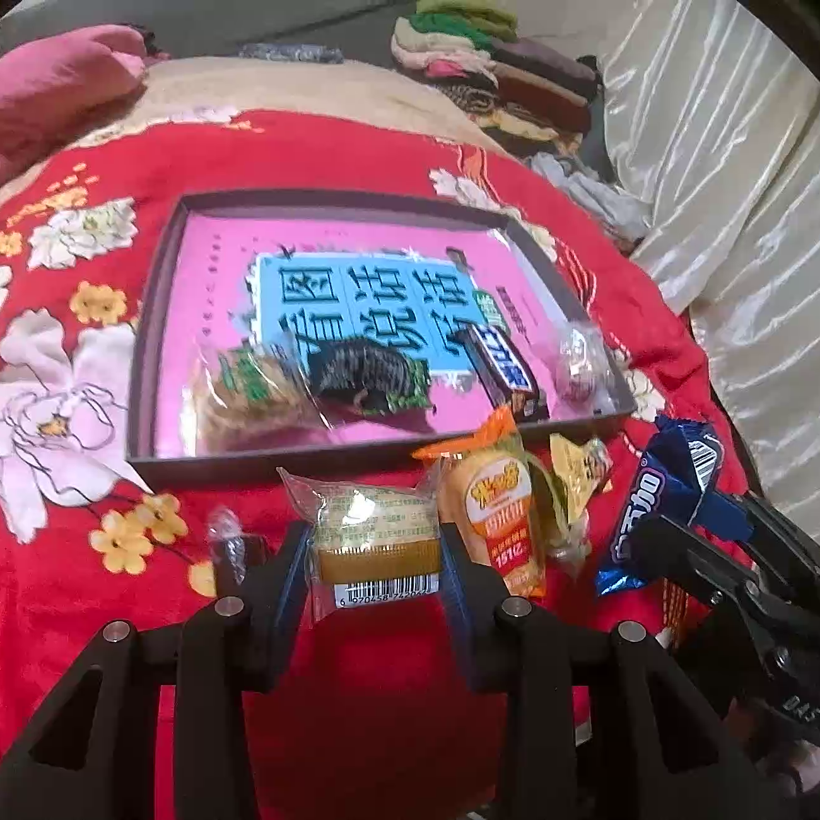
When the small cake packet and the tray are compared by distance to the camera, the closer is the small cake packet.
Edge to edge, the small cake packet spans 1.4 inches.
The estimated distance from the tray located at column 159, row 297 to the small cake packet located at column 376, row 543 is 7.7 inches.
